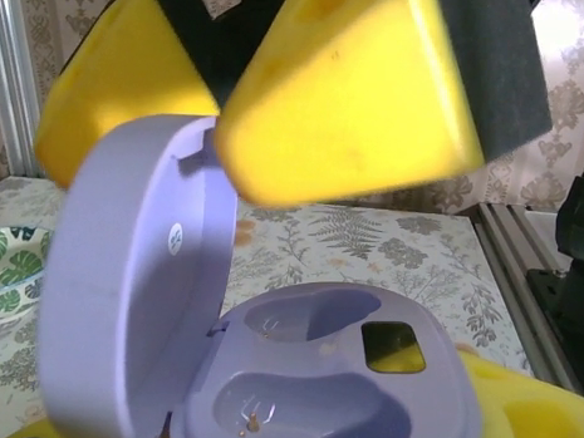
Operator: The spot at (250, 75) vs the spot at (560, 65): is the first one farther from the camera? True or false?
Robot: False.
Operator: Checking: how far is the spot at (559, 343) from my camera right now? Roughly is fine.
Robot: 0.43 m.
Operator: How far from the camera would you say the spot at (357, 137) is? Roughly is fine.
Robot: 0.07 m.
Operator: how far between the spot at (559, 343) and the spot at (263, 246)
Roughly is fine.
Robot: 0.33 m.
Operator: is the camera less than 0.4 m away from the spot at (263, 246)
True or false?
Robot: False.
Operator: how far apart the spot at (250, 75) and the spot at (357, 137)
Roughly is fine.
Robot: 0.02 m.
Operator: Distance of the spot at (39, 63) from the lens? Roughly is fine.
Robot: 0.76 m.
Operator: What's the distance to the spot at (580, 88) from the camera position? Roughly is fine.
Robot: 0.65 m.
